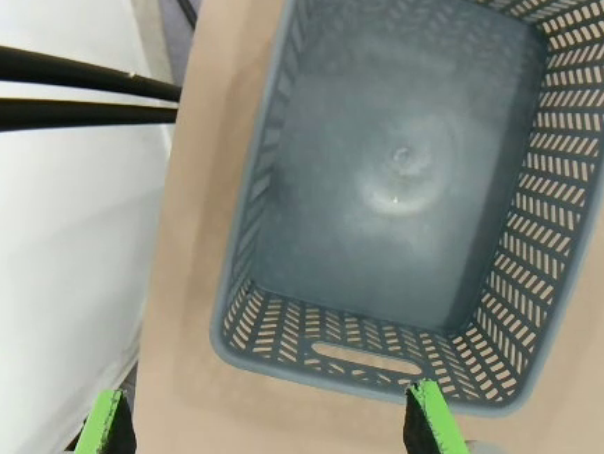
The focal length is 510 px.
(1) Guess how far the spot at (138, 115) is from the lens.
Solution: 21.7 inches
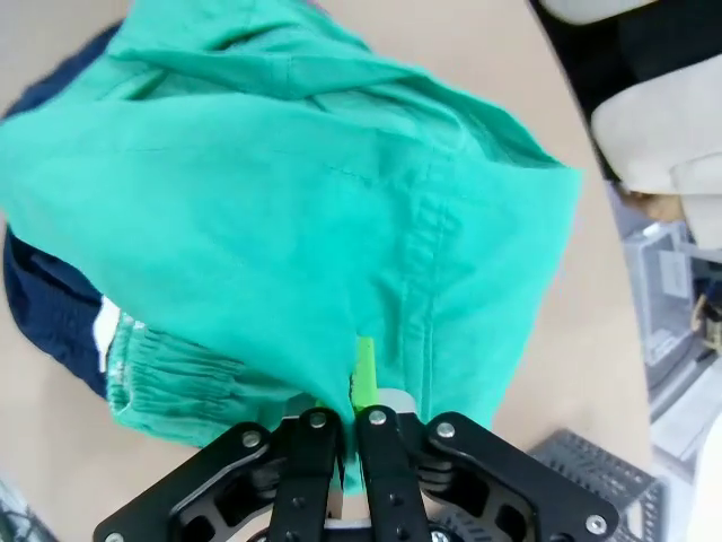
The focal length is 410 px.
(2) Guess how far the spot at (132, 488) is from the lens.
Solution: 10.3 inches
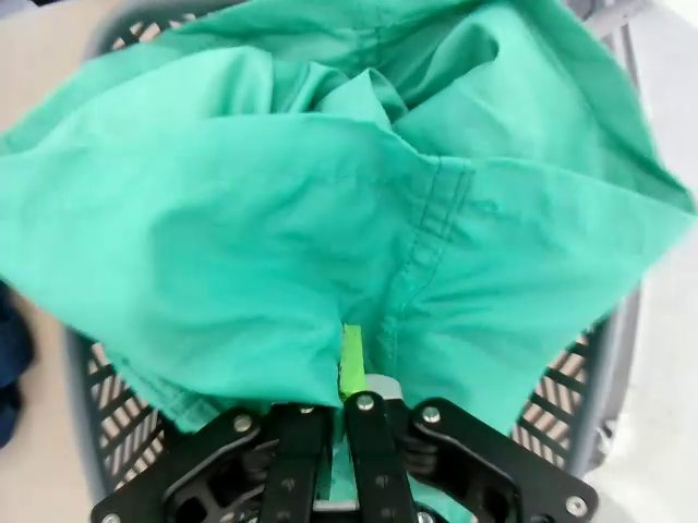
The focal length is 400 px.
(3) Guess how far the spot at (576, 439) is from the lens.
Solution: 6.0 inches
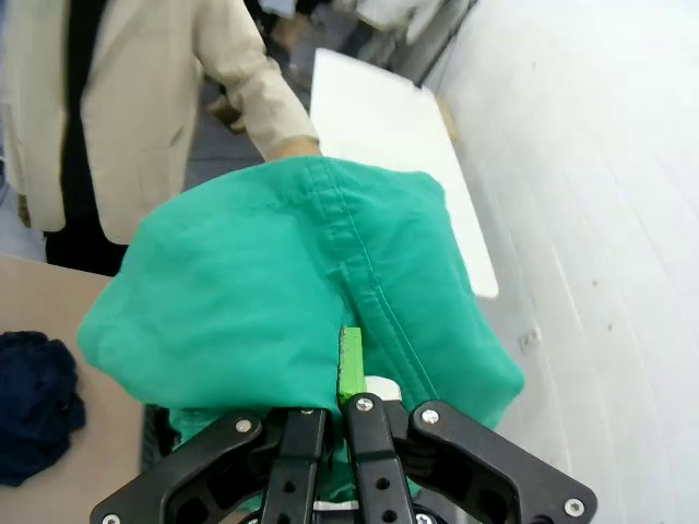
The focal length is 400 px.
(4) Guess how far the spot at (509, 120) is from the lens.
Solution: 75.0 inches
